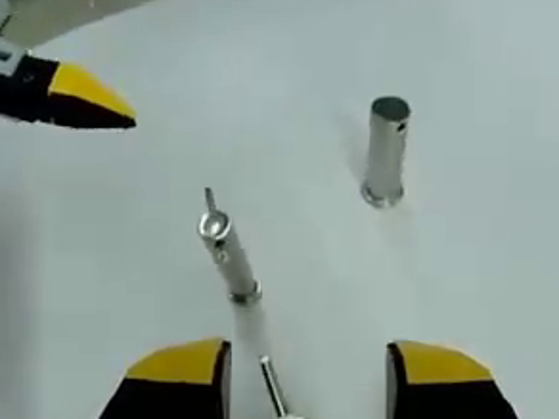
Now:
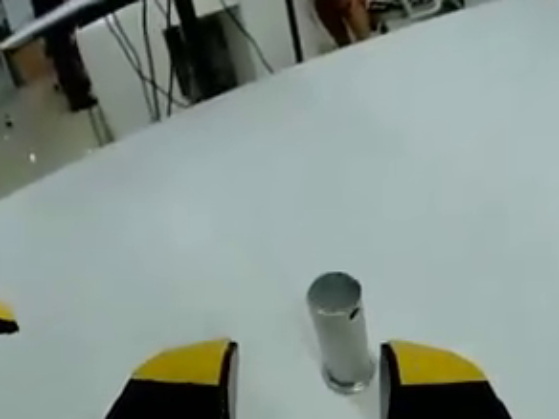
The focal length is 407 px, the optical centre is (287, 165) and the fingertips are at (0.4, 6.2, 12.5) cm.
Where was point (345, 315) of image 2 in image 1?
[395, 126]
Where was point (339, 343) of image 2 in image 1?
[383, 157]
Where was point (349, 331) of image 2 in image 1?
[394, 144]
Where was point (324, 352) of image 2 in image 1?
[368, 164]
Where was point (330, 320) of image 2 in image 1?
[383, 128]
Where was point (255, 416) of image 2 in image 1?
[296, 236]
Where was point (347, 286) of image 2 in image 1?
[400, 106]
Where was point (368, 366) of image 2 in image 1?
[397, 188]
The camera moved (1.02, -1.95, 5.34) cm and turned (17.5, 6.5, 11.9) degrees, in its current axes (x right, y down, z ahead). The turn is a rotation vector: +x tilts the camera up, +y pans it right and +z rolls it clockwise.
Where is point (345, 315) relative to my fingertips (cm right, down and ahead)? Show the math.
Same point in image 1: (395, 126)
Lens distortion: too large to triangulate
Estimated depth ≈ 13.2 cm
Right of the camera ≈ 2.0 cm
Down from the camera ≈ 5.2 cm
Offset = (right, down, depth) − fingertips = (2.0, 5.2, 13.2) − (0.4, 6.2, 12.5) = (1.6, -1.0, 0.7) cm
If I closed now, would that point be between the fingertips? maybe
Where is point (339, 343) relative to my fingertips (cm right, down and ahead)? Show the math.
Same point in image 1: (383, 157)
Lens distortion: too large to triangulate
Estimated depth ≈ 14.3 cm
Right of the camera ≈ 2.0 cm
Down from the camera ≈ 6.8 cm
Offset = (right, down, depth) − fingertips = (2.0, 6.8, 14.3) − (0.4, 6.2, 12.5) = (1.6, 0.6, 1.8) cm
If I closed now, would that point be between the fingertips? no
